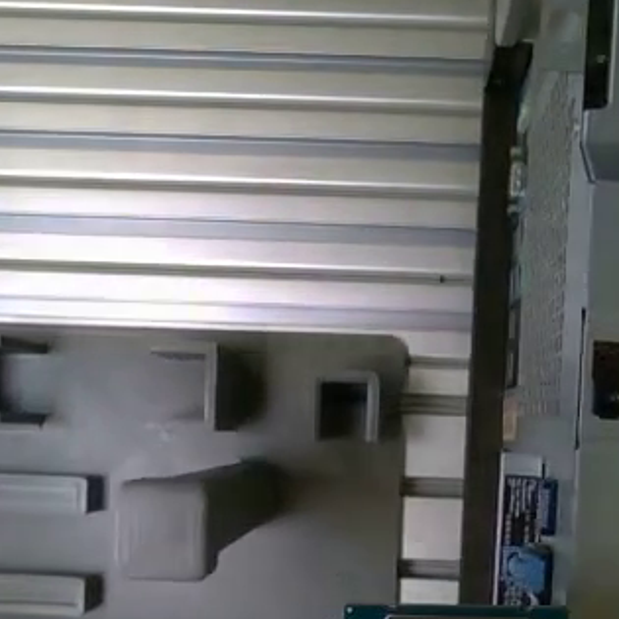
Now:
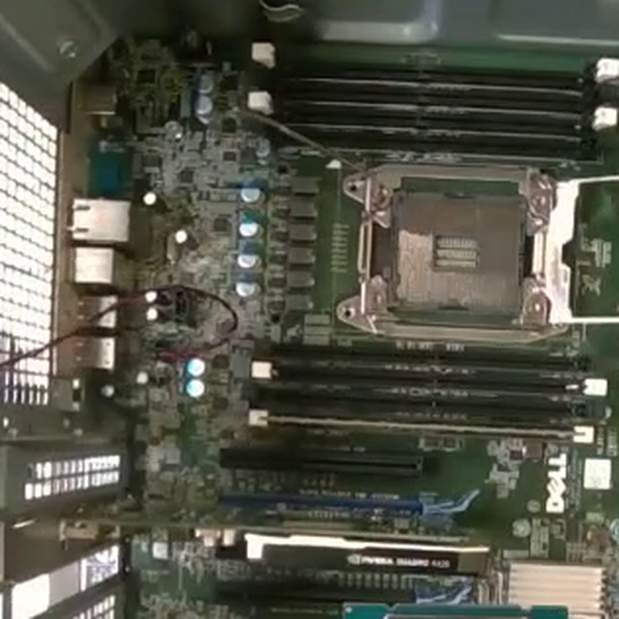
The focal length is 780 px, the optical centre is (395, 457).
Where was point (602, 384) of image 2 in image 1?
out of view
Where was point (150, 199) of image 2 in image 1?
hidden
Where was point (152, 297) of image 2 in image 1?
hidden
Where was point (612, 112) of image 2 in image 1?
out of view
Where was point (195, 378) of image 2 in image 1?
out of view
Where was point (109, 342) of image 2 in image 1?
hidden
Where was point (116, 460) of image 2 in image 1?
hidden
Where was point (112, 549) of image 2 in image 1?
hidden
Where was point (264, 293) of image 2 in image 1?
out of view
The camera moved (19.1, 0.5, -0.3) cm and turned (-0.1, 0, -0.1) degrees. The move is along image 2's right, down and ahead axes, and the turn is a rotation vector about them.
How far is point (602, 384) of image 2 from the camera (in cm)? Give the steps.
Match in image 1: out of view, so can't triangulate
Estimated depth: about 33.1 cm
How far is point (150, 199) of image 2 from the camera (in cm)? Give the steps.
Match in image 1: hidden, so can't triangulate
Estimated depth: about 33.5 cm
